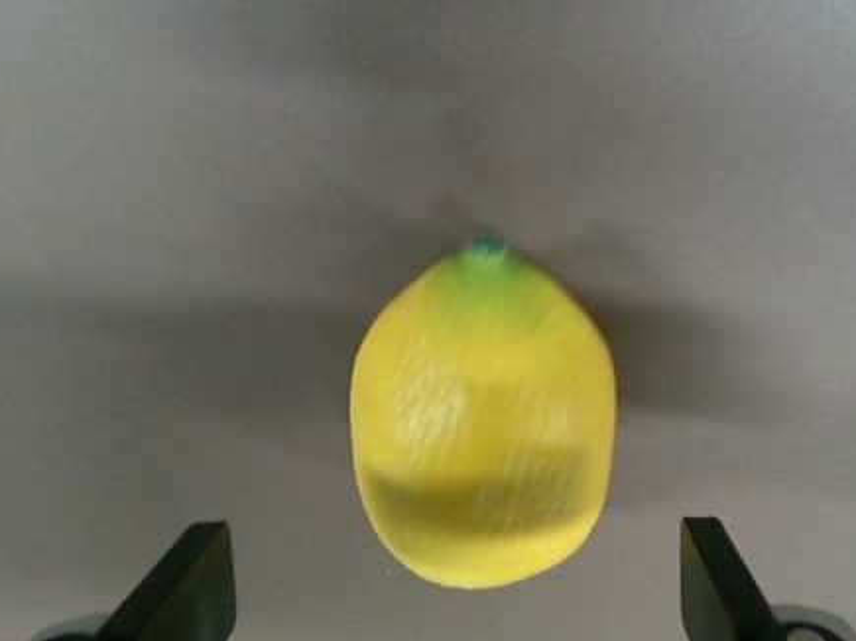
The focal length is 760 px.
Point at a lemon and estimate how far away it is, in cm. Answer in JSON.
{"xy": [485, 396], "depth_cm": 15.0}
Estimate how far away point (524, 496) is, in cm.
15.4
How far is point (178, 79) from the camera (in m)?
0.185
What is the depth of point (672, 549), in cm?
22.0
